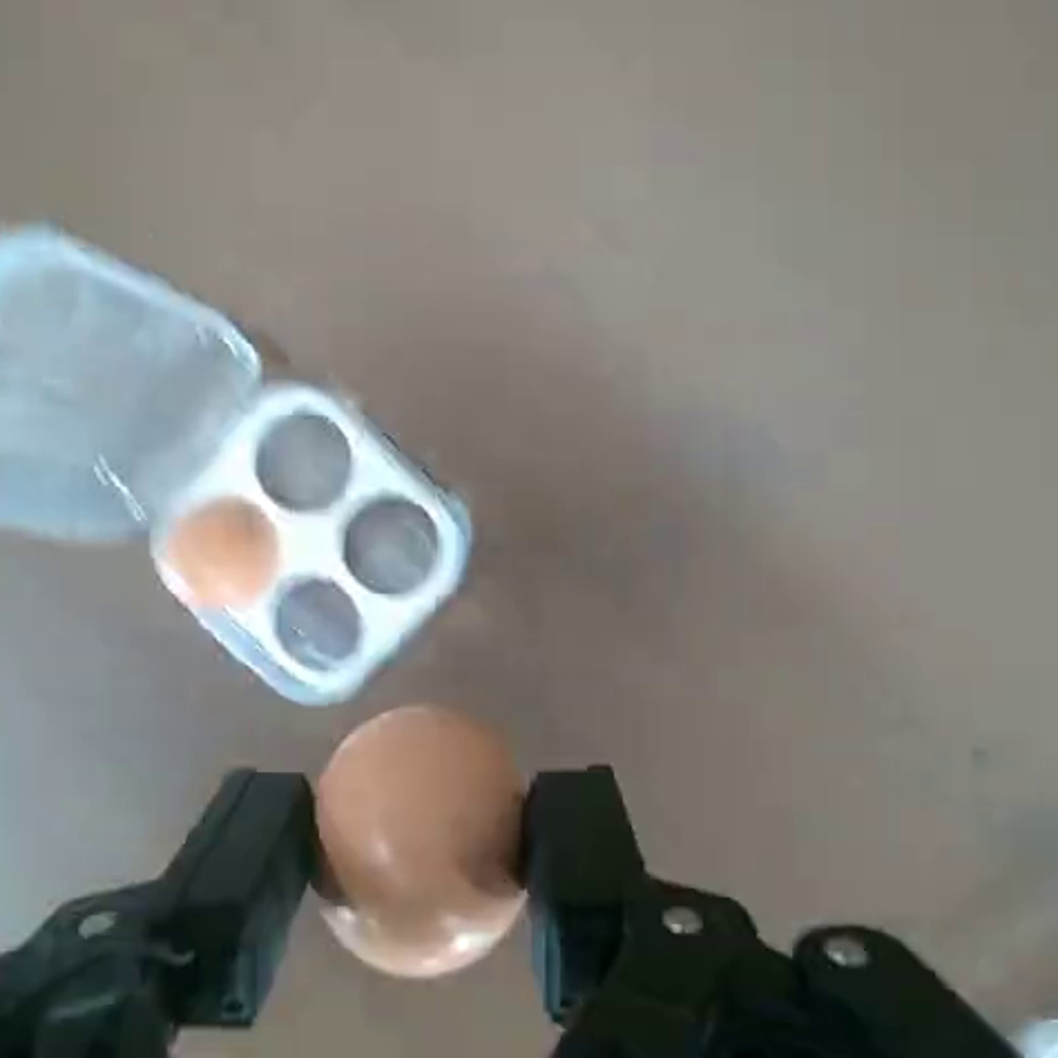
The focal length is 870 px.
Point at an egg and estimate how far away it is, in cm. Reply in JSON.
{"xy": [215, 556], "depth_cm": 32.2}
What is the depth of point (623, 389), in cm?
33.6
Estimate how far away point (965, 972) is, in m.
0.363
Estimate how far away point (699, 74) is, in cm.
30.9
